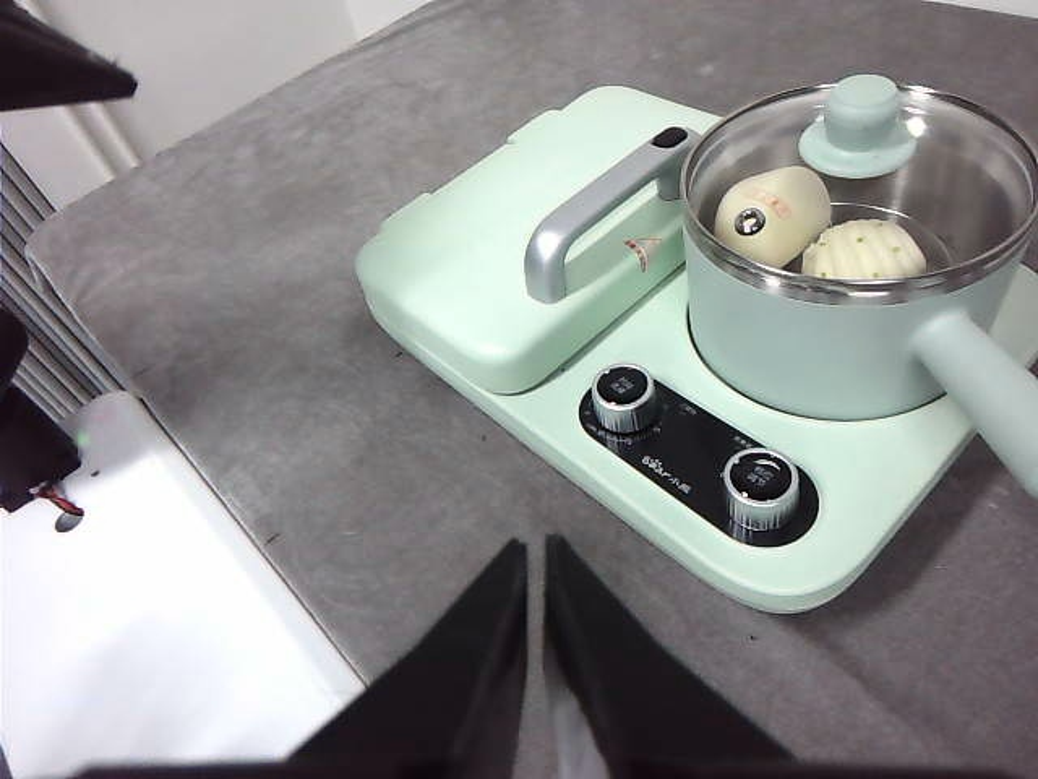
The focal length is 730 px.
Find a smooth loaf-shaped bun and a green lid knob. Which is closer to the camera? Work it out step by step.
Smooth loaf-shaped bun: pixel (772, 211), depth ≈ 35.7 cm
Green lid knob: pixel (860, 138), depth ≈ 31.4 cm
Compare the depths: 31.4 < 35.7
Closer: green lid knob
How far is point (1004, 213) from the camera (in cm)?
32.9
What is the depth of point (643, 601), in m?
0.38
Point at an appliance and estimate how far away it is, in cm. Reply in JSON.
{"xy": [776, 503], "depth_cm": 32.1}
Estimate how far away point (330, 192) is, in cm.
68.4
